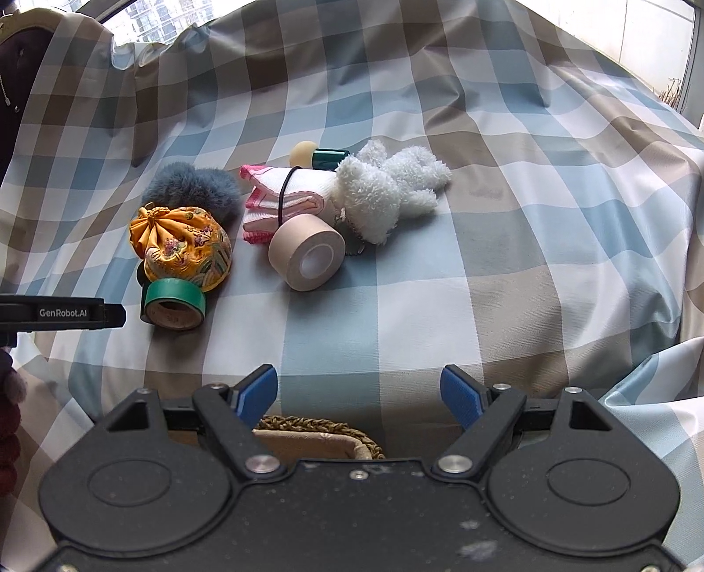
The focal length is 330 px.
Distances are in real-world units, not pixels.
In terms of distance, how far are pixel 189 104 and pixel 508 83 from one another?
0.505 metres

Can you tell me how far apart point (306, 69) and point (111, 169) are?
388mm

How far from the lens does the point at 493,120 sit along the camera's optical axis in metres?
0.335

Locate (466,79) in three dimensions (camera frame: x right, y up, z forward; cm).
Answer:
(14.5, 28.4, 36.2)

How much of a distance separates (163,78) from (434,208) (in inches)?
20.29

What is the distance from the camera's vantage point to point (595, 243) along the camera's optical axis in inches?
8.40

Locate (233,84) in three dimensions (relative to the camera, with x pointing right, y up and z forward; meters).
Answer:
(-0.203, 0.331, 0.427)

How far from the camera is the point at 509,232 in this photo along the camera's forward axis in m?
0.234

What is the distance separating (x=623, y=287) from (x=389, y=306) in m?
0.176

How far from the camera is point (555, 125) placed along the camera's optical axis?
1.054 ft

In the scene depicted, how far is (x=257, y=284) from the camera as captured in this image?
0.244m

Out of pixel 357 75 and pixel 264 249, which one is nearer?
pixel 264 249

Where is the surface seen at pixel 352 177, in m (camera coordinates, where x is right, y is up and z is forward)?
(-0.005, 0.079, 0.221)

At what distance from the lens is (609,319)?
179 mm

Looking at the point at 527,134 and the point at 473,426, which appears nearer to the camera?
the point at 473,426

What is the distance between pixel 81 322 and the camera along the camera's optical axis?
0.461 ft

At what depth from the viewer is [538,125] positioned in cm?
32.2

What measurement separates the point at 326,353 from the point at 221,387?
108 millimetres

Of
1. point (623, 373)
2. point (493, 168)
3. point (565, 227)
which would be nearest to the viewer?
point (623, 373)

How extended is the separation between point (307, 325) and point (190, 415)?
0.133 m

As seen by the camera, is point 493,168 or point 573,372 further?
point 493,168

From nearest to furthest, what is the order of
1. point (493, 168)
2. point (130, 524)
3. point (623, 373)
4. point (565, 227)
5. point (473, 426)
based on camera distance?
point (130, 524)
point (473, 426)
point (623, 373)
point (565, 227)
point (493, 168)

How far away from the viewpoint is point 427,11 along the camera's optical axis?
354 millimetres
